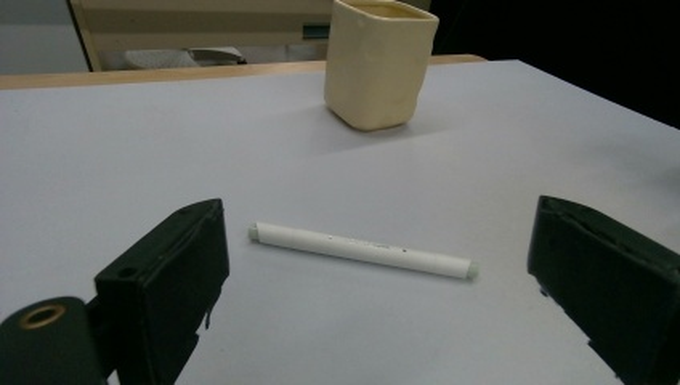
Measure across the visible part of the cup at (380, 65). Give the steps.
True size ≈ 9.5 cm
Opposite edges: (328, 59), (425, 71)
Apparent size = √((425 − 328)² + (71 − 59)²) = 98 px
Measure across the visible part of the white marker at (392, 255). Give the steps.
True size ≈ 14.6 cm
Opposite edges: (248, 230), (476, 270)
Apparent size = √((476 − 248)² + (270 − 230)²) = 231 px
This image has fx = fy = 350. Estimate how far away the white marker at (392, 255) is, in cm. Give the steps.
Distance from the camera = focal length × true size / apparent size = 350 × 14.6 / 231 = 22.1 cm
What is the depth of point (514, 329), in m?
0.197
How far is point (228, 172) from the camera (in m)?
0.278
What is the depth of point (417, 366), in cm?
17.3
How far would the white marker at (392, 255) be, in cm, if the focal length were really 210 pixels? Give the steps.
Distance from the camera = focal length × true size / apparent size = 210 × 14.6 / 231 = 13.3 cm
